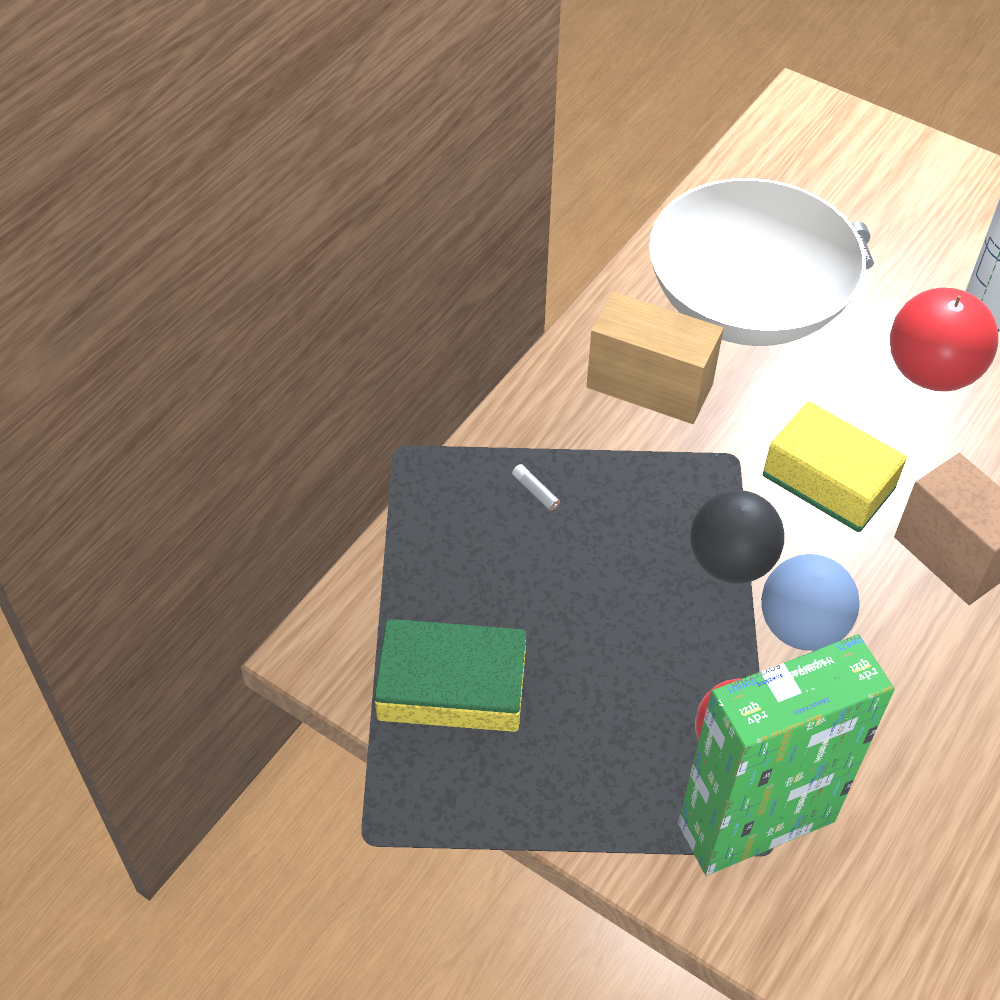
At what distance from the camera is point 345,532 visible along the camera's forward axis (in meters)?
1.734

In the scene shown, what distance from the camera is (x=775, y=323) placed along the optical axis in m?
1.235

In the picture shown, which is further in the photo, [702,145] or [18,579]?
[702,145]

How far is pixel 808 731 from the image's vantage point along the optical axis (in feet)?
2.722

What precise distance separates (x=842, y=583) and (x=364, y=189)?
63.5 centimetres

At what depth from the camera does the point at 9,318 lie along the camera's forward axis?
42.11 inches

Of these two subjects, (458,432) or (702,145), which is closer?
(458,432)

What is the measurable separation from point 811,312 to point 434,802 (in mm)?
526

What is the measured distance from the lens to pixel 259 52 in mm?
1171

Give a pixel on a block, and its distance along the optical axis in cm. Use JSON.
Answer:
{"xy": [653, 357], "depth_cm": 113.6}

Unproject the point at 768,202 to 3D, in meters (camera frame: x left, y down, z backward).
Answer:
(-0.226, -0.251, -1.263)

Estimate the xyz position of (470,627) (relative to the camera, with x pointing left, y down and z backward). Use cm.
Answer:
(2.0, 8.7, -102.3)

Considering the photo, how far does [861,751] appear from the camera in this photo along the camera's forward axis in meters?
0.890

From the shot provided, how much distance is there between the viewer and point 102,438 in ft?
4.054

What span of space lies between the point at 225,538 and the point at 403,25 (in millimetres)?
523

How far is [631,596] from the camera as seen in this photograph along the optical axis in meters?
1.078

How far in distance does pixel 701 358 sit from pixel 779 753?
382mm

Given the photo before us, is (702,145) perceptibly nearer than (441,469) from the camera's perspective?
No
